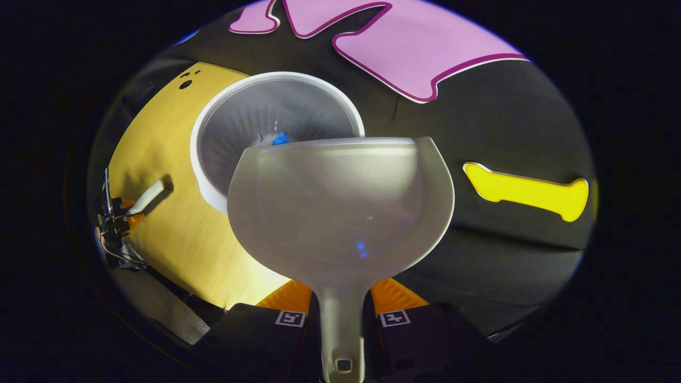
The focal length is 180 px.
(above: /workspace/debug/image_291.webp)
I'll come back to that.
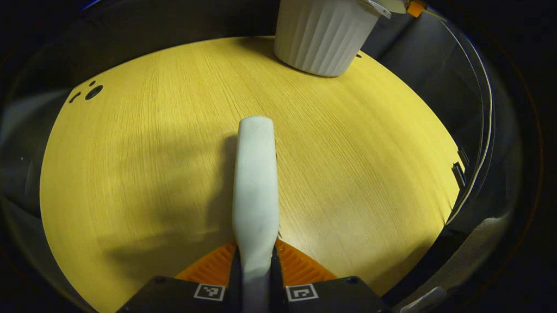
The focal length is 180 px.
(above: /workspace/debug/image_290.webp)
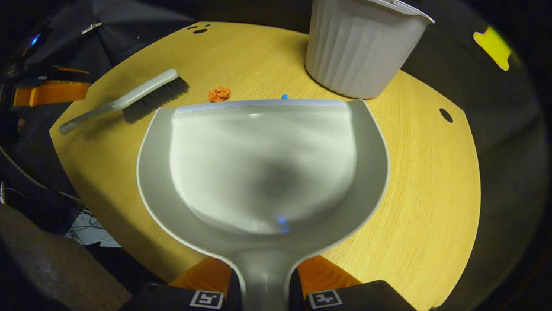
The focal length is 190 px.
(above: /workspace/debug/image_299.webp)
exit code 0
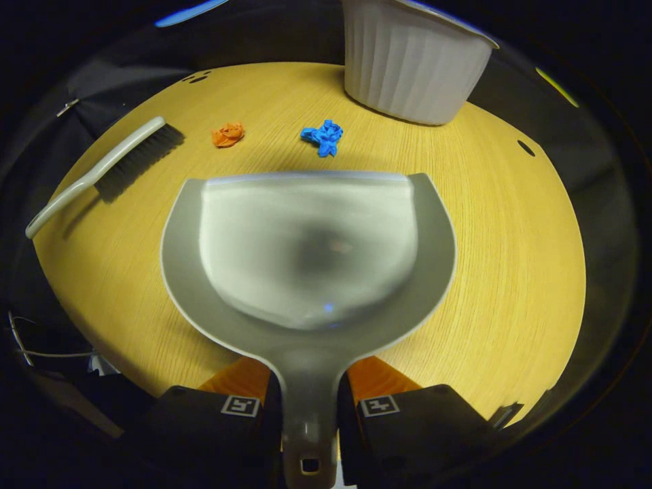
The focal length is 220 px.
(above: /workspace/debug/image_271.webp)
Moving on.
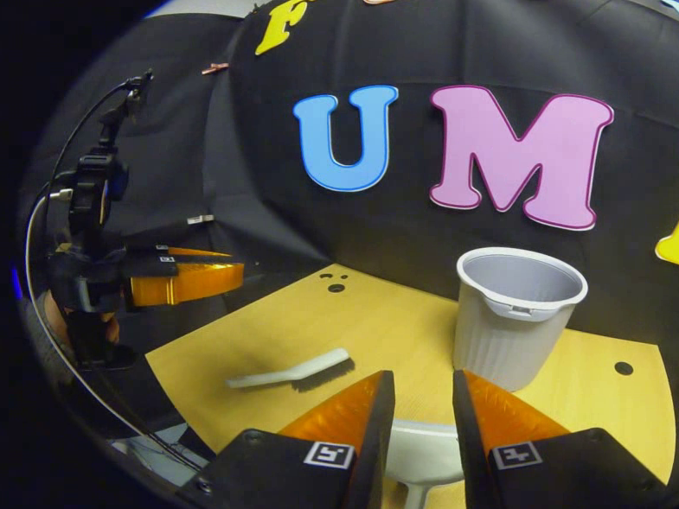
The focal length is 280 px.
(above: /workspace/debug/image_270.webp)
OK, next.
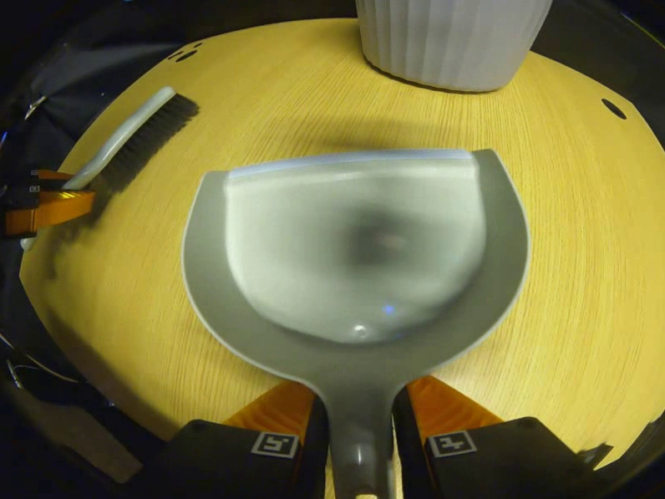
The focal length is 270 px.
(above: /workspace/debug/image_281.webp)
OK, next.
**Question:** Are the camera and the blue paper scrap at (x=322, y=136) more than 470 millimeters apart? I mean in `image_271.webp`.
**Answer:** nope

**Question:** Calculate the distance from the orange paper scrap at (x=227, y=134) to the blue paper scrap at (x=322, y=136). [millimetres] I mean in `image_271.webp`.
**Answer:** 112

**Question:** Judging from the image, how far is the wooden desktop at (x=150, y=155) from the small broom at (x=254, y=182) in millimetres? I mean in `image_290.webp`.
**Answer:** 139

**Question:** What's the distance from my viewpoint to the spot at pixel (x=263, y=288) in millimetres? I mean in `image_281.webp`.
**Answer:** 172

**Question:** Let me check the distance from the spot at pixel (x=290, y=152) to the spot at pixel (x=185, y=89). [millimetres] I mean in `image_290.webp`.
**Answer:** 198

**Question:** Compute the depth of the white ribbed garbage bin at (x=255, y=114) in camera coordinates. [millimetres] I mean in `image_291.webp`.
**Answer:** 219

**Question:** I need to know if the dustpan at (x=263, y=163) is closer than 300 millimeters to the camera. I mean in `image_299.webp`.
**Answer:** yep

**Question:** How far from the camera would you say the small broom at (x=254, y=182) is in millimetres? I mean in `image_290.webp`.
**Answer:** 120

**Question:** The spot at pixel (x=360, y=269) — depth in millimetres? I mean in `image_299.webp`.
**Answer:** 190

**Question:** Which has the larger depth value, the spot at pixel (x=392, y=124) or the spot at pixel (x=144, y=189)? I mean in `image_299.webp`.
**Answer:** spot at pixel (x=392, y=124)

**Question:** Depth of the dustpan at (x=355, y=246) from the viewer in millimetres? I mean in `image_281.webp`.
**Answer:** 171

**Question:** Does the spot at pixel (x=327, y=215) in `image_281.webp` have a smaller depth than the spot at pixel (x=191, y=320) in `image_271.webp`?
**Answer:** nope

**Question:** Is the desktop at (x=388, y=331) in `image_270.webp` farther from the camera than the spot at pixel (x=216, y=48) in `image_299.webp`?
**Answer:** yep

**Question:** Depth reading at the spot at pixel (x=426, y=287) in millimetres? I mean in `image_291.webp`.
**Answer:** 602

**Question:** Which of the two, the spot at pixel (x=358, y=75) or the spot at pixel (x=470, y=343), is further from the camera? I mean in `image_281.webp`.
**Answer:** spot at pixel (x=358, y=75)

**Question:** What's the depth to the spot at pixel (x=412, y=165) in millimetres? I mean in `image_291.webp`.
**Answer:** 167

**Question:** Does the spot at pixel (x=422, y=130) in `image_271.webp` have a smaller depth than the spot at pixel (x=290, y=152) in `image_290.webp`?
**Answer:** nope

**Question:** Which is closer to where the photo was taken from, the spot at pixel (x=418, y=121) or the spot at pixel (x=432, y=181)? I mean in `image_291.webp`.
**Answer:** spot at pixel (x=432, y=181)

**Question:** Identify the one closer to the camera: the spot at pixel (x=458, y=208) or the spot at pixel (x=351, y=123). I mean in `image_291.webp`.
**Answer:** spot at pixel (x=351, y=123)

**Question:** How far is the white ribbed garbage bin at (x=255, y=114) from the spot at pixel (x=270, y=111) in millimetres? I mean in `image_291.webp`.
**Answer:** 25

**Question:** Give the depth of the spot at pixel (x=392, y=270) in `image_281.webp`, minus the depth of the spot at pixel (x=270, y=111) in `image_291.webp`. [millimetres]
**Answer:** -65

